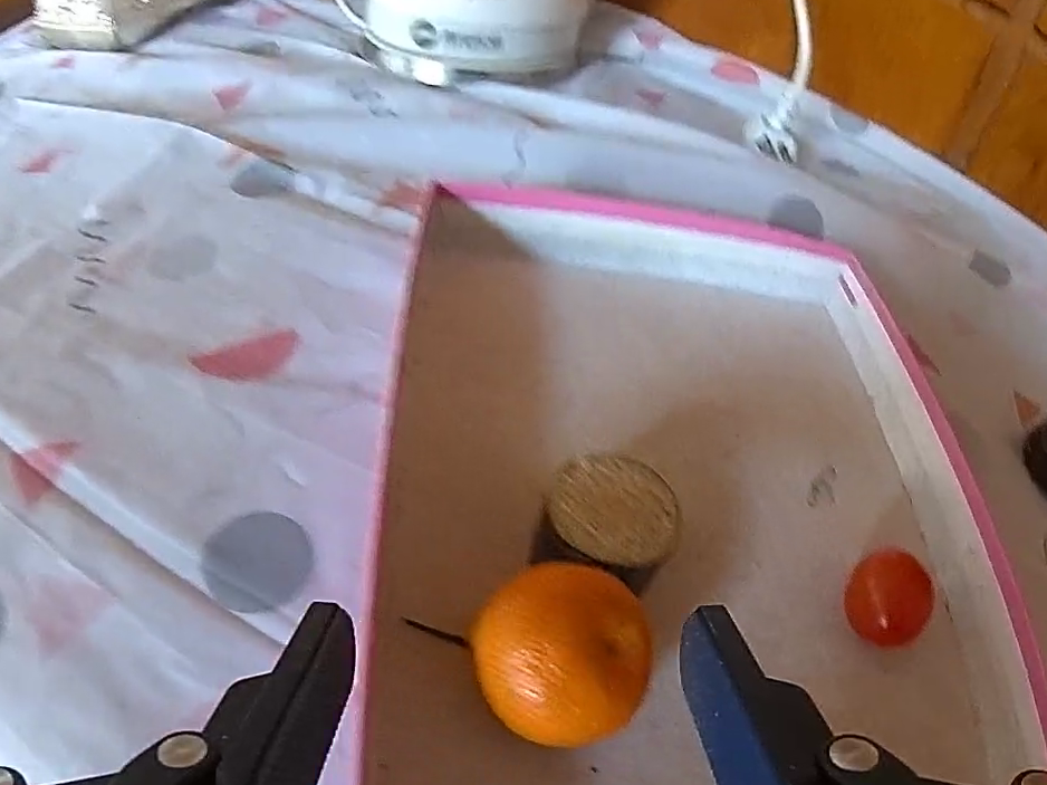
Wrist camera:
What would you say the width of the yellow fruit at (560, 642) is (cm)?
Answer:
approximately 3.8 centimeters
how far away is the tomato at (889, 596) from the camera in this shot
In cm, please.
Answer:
approximately 16.8 centimeters
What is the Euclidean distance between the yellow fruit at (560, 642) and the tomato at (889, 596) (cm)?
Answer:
approximately 10.2 centimeters
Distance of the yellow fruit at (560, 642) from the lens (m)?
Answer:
approximately 0.134 meters
